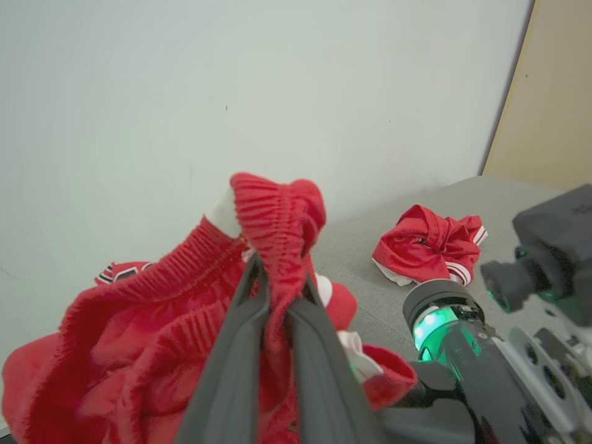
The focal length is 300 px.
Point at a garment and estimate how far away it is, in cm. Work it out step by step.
Location: (428, 250)
Opposite edges: (379, 239), (478, 257)
Size in the image = sqrt((478 - 379)^2 + (257 - 239)^2) = 101 px
Physical size: about 16.2 cm
Depth = focal length * physical size / size in the image = 300 * 16.2 / 101 = 48.1 cm
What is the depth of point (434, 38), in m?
0.835
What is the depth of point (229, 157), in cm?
64.2
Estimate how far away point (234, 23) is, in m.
0.536
